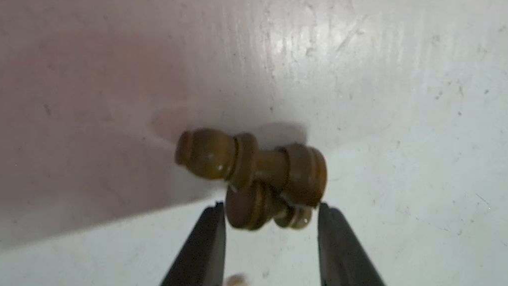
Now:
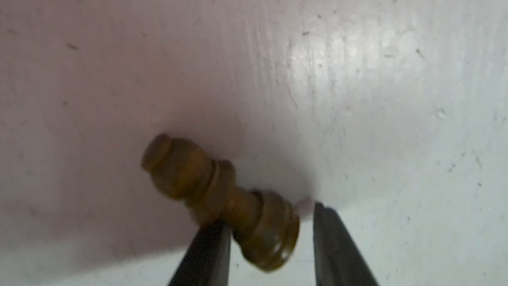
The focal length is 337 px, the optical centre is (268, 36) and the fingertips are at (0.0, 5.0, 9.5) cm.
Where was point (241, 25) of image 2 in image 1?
out of view
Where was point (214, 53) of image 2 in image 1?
out of view
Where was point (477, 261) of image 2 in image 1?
[449, 188]
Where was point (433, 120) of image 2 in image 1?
[429, 46]
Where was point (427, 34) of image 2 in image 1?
out of view
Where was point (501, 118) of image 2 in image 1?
[483, 51]
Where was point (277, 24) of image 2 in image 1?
out of view
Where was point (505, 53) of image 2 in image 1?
out of view
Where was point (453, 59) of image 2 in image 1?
out of view
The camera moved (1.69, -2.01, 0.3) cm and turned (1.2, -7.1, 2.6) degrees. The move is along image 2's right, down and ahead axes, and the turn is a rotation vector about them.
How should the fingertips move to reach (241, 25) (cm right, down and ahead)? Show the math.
Match in image 1: out of view, so can't triangulate
Depth: about 7.6 cm
Right of the camera = (x - centre x) * depth / focal length = (241 - 268) * 7.6 / 337 = -0.6 cm
Down from the camera = (y - centre y) * depth / focal length = (25 - 36) * 7.6 / 337 = -0.2 cm
From the fingertips = (right, down, depth) - fingertips = (-0.6, -0.2, 7.6) - (0.0, 5.0, 9.5) = (-0.6, -5.2, -1.9) cm
Between the fingers? no
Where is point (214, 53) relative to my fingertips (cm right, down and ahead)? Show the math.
Match in image 1: out of view, so can't triangulate
Depth: about 7.8 cm
Right of the camera = (x - centre x) * depth / focal length = (214 - 268) * 7.8 / 337 = -1.2 cm
Down from the camera = (y - centre y) * depth / focal length = (53 - 36) * 7.8 / 337 = 0.4 cm
From the fingertips = (right, down, depth) - fingertips = (-1.2, 0.4, 7.8) - (0.0, 5.0, 9.5) = (-1.2, -4.6, -1.7) cm
Between the fingers? no
